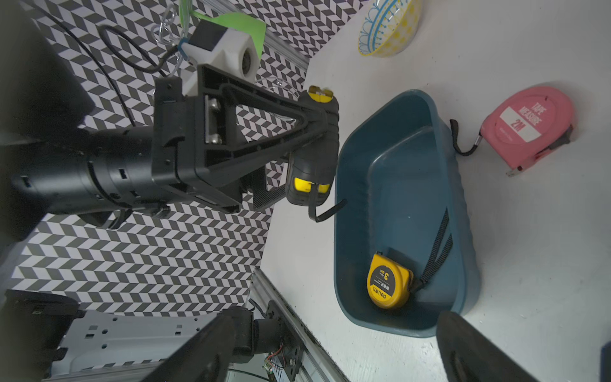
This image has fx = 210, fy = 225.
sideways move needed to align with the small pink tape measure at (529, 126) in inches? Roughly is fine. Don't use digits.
seven inches to the right
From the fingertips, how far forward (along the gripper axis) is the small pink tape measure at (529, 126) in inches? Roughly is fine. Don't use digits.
five inches
